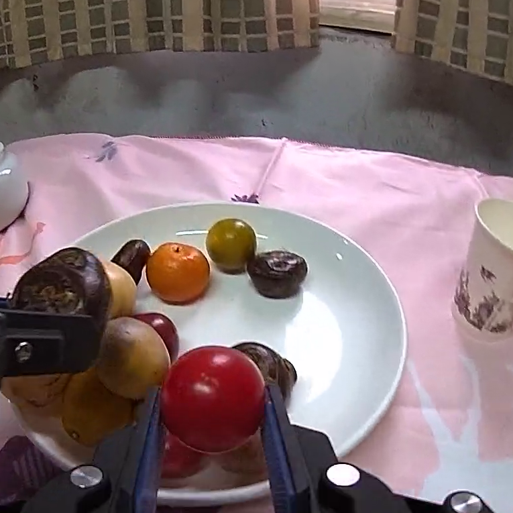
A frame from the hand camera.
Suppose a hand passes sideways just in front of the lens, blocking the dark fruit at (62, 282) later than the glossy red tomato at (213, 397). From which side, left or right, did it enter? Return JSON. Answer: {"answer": "right"}
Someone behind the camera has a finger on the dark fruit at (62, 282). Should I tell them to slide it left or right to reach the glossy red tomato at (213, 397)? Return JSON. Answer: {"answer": "right"}
